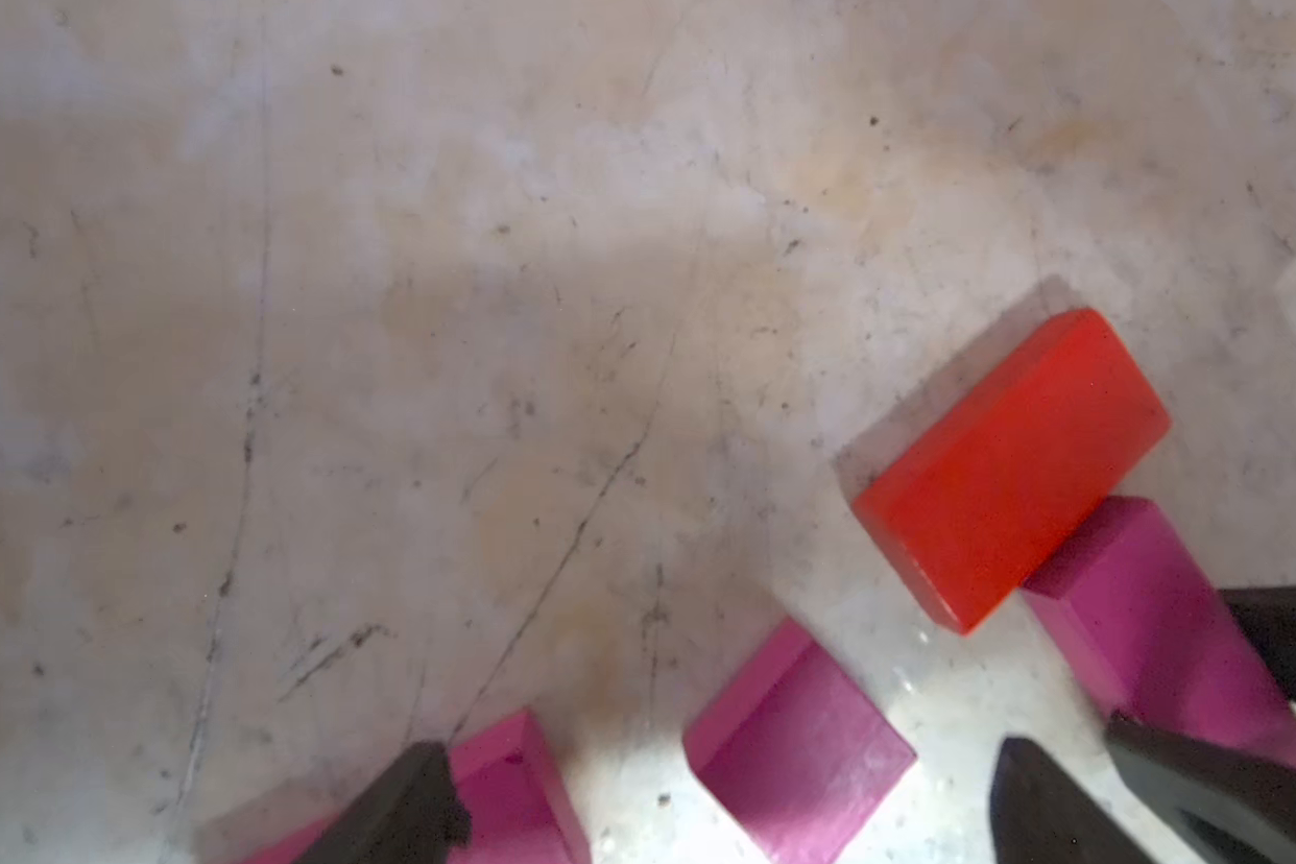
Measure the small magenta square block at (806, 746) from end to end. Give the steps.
Physical size ≈ 3.0 cm
Opposite edges: (733, 819), (862, 691)
Apparent size = sqrt((862 - 733)^2 + (819 - 691)^2) = 182 px
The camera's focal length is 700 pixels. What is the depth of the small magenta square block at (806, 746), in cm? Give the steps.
Distance from the camera = focal length * physical size / apparent size = 700 * 3.0 / 182 = 11.5 cm
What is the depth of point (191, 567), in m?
0.121
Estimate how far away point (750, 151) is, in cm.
14.3
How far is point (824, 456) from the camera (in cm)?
14.2
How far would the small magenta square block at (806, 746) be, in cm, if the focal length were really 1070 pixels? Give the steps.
Distance from the camera = focal length * physical size / apparent size = 1070 * 3.0 / 182 = 17.6 cm
